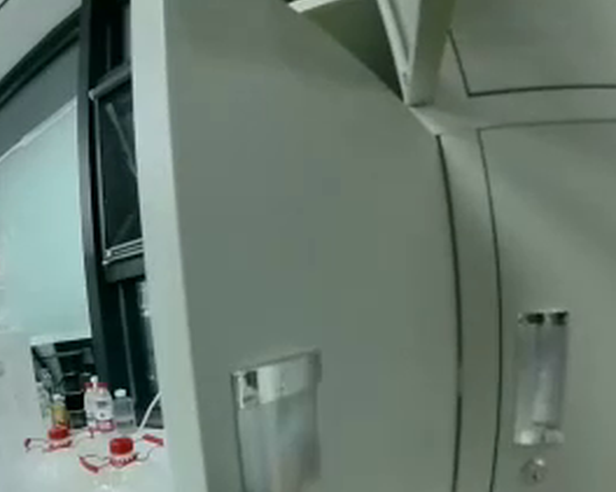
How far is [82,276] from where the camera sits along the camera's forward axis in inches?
57.60

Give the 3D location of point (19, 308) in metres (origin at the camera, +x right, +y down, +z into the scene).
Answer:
(-1.670, 0.282, 1.620)

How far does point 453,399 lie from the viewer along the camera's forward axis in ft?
0.881

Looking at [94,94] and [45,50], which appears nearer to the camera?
[94,94]

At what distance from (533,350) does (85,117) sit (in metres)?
1.783

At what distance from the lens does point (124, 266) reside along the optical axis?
4.269 feet

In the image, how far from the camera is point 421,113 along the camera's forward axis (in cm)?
31.1

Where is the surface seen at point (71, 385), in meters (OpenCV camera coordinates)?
(-1.049, 0.585, 1.250)

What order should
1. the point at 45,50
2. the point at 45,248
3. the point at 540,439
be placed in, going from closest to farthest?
the point at 540,439 → the point at 45,248 → the point at 45,50

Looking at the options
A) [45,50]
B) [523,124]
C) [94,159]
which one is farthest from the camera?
[45,50]

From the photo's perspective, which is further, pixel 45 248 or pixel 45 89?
pixel 45 89

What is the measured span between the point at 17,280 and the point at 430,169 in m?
2.248

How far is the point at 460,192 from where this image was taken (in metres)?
0.296

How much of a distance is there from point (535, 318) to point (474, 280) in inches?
2.24

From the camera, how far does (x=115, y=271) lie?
1316 mm

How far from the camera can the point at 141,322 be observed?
4.699 ft

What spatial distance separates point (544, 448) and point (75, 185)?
191.2 cm

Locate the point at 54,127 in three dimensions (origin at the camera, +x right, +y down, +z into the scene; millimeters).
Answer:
(-1317, -732, 1650)

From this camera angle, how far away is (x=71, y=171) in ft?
5.121

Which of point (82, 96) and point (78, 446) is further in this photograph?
point (82, 96)

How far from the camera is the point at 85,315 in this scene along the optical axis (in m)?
1.434

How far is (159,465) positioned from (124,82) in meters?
1.531

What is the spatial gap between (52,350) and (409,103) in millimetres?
2283
